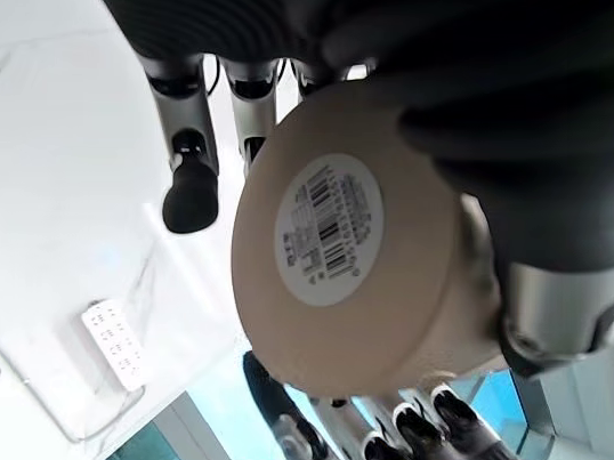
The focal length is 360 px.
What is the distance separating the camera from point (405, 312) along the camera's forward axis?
0.250 ft

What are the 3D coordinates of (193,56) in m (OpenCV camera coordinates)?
(-0.030, -0.045, 0.093)

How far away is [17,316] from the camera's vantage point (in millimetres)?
683

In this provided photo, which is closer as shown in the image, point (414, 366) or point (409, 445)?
point (414, 366)

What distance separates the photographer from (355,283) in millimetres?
87

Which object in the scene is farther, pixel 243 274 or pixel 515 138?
pixel 243 274

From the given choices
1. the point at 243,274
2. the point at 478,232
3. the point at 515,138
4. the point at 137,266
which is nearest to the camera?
the point at 515,138

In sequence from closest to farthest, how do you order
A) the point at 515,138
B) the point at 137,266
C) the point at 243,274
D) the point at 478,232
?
the point at 515,138 → the point at 478,232 → the point at 243,274 → the point at 137,266

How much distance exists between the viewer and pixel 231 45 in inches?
3.10

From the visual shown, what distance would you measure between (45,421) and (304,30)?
2.778 ft

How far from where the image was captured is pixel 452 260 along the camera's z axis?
0.07m

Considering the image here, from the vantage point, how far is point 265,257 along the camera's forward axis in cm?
11.3

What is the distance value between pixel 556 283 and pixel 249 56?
0.08 metres

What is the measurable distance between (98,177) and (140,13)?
84.5cm

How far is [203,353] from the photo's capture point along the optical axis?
899mm

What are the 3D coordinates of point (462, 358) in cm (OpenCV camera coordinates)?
(3.6, 3.0, 8.0)

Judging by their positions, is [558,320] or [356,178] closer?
[558,320]

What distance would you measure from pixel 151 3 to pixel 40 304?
83.9cm

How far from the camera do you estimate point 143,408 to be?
0.80m

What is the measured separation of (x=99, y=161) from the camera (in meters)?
0.80

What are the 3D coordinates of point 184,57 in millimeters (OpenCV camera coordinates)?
(-31, -43, 90)

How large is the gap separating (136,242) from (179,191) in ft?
2.60

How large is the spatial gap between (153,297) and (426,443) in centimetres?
82.7
